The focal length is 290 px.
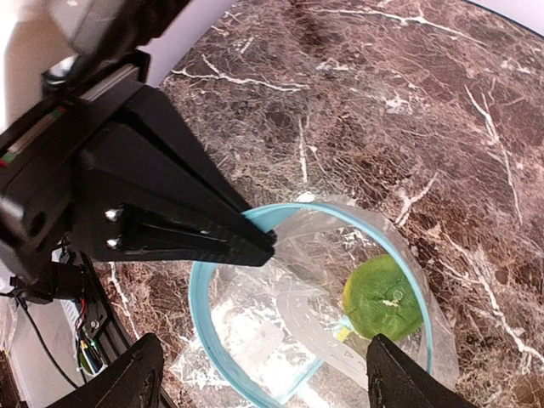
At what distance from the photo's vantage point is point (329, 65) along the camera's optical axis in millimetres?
353

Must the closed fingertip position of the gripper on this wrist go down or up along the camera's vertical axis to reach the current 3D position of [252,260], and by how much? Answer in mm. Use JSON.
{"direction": "up", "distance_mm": 29}

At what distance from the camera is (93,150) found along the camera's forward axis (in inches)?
2.89

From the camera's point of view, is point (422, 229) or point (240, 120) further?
point (240, 120)

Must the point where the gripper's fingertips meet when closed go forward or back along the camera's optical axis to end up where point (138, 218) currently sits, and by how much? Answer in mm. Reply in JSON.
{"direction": "forward", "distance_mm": 21}

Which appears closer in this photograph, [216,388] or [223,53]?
[216,388]

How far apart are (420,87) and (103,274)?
0.528m

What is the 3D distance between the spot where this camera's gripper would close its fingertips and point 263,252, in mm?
39

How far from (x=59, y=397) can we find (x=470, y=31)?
940 mm

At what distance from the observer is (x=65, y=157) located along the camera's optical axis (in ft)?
0.222

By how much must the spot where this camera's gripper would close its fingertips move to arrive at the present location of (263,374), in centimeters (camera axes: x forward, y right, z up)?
(18.1, -0.1, -12.8)

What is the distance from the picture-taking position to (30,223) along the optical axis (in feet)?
0.198

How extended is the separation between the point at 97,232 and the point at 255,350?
0.794 ft

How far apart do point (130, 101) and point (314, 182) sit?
0.813 ft

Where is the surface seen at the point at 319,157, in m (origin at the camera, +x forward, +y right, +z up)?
(0.322, 0.062, 0.053)

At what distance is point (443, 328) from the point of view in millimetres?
220

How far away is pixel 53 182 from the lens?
66 millimetres

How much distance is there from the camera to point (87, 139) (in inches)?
2.93

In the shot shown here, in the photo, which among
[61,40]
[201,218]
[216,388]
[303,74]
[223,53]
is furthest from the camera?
[223,53]

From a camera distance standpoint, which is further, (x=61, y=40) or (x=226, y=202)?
(x=226, y=202)

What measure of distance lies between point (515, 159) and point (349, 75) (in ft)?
0.736

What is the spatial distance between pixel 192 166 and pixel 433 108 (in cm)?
29.8

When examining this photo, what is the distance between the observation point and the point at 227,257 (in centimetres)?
11.7

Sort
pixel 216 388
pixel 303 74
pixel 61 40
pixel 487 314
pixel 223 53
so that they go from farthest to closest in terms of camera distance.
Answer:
pixel 223 53 > pixel 303 74 > pixel 216 388 > pixel 487 314 > pixel 61 40

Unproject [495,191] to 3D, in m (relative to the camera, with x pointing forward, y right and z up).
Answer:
(0.231, 0.233, 0.013)

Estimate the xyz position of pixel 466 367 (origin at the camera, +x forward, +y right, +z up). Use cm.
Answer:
(19.8, 18.9, -15.3)

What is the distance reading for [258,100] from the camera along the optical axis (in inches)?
15.05
